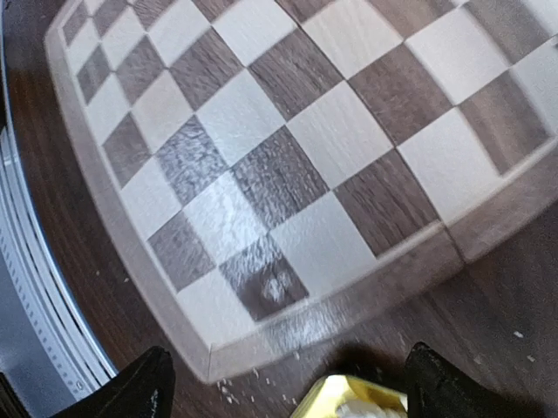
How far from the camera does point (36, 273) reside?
0.223 meters

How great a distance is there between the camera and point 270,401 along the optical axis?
153mm

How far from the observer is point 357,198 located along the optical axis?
3.98 inches

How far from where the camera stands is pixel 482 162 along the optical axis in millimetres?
85

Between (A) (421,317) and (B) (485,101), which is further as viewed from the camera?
(A) (421,317)

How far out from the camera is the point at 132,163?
13.2cm

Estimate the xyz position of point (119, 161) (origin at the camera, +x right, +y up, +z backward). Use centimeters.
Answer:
(-8.4, 2.3, -13.5)

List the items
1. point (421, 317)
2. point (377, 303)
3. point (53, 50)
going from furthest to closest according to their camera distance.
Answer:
point (53, 50) > point (421, 317) > point (377, 303)

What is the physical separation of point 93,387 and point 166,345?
0.146 meters

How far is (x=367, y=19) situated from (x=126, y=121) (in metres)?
0.120

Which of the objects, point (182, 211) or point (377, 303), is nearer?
point (377, 303)

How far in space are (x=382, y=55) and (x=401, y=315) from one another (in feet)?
0.370

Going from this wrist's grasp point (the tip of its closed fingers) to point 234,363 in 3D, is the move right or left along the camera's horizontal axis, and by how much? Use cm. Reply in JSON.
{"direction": "left", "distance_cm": 2.5}

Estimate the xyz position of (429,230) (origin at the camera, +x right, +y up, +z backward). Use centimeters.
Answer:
(5.1, -0.8, -9.4)

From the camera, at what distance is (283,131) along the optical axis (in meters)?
0.107

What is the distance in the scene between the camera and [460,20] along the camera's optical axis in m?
0.080

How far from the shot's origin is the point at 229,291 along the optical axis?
0.400 feet

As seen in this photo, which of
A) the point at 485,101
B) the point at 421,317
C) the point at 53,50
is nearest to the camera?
the point at 485,101

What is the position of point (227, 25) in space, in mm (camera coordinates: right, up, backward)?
(-24, 77, -109)

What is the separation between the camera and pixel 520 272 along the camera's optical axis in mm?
106

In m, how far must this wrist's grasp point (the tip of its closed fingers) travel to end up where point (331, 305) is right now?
0.029

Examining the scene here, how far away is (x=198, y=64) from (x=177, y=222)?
7.0 centimetres

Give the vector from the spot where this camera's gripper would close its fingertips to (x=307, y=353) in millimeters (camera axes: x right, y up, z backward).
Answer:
(11, -22, -50)

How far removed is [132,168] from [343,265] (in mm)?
108

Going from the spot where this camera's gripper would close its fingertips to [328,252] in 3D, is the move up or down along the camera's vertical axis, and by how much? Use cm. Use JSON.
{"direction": "up", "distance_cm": 3.8}

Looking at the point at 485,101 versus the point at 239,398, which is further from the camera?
the point at 239,398
